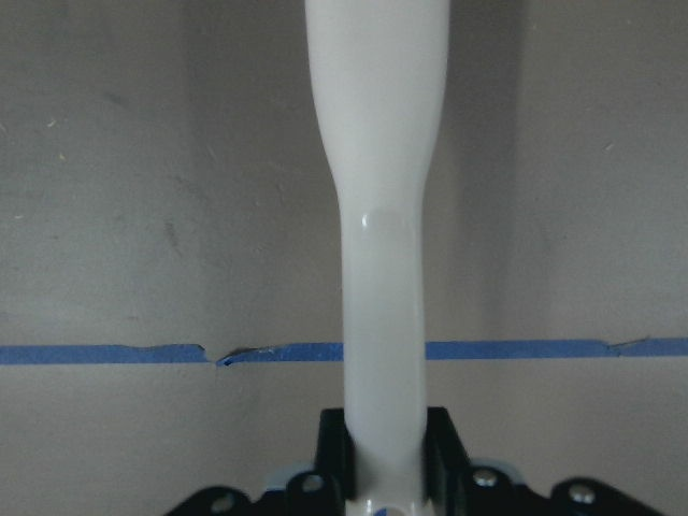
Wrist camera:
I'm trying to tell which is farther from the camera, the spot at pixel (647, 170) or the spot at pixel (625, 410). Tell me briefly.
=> That's the spot at pixel (625, 410).
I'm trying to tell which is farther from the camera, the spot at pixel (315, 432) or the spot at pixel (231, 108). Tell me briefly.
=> That's the spot at pixel (315, 432).
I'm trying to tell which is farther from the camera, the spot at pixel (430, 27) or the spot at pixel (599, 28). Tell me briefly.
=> That's the spot at pixel (599, 28).
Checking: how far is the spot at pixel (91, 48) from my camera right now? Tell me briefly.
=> It's roughly 19.0 cm from the lens.
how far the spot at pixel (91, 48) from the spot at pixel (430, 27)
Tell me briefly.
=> Straight line: 13.0 cm.
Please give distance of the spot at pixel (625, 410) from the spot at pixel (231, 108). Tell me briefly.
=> 23.7 cm
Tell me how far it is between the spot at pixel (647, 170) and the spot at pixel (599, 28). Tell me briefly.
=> Roughly 6.3 cm in a straight line.
